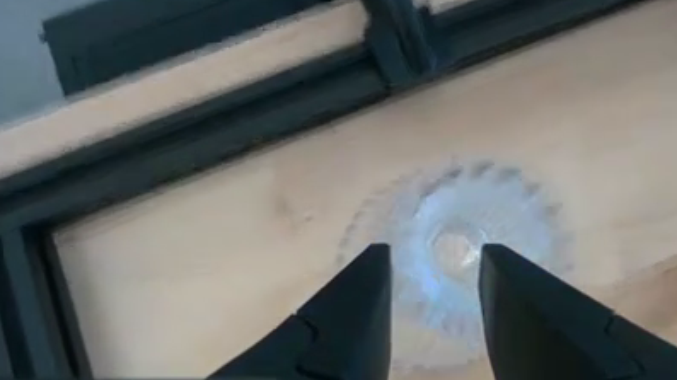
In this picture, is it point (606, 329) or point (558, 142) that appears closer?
point (606, 329)

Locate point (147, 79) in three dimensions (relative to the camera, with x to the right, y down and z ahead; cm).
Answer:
(-7.2, -4.2, 21.6)

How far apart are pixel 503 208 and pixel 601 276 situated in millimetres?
42

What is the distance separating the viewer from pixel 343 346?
67 millimetres

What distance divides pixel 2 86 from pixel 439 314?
3.621ft

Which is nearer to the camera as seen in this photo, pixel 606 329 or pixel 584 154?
pixel 606 329

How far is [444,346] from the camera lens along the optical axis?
192mm

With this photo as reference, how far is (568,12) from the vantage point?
0.195 metres

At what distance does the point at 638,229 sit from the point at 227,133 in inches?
5.98

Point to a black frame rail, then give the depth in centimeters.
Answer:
(266, 104), 19.3 centimeters

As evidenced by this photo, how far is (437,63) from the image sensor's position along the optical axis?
0.188 meters

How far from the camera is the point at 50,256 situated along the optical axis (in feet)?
0.675

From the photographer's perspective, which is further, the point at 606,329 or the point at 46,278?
the point at 46,278

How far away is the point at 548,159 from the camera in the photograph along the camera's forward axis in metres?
0.201

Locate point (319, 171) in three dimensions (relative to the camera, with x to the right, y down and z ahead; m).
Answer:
(-0.006, -0.007, 0.207)

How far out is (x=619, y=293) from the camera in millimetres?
190

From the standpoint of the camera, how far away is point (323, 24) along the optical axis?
0.213 m

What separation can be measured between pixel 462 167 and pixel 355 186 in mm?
41
